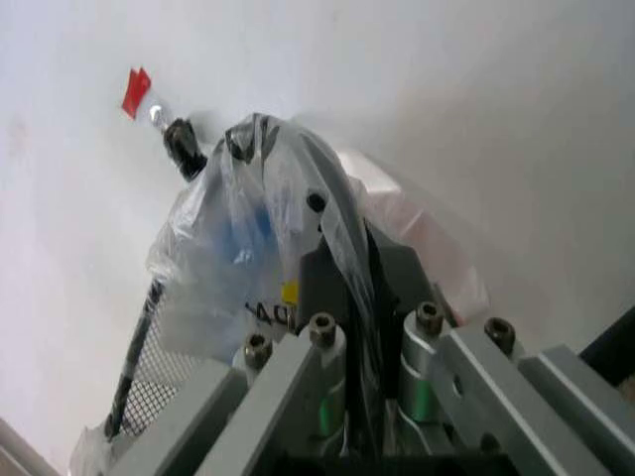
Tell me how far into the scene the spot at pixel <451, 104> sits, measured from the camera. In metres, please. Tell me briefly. From where the picture was taken, the spot at pixel <451, 104> is about 0.359 metres away.
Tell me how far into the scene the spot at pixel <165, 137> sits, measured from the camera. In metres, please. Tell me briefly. From where the picture was taken, the spot at pixel <165, 137> is about 0.449 metres away.
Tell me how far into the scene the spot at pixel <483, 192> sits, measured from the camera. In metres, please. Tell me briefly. From where the picture was taken, the spot at pixel <483, 192> is about 0.372 metres away.
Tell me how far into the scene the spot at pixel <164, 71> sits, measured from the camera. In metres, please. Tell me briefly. From where the picture was taken, the spot at pixel <164, 71> is about 0.440 metres away.
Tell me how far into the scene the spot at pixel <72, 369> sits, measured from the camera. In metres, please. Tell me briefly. From where the picture was taken, the spot at pixel <72, 369> is about 0.665 metres away.
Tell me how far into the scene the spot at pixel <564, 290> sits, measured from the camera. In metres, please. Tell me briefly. From where the picture was taken, the spot at pixel <564, 290> is about 0.374 metres away.
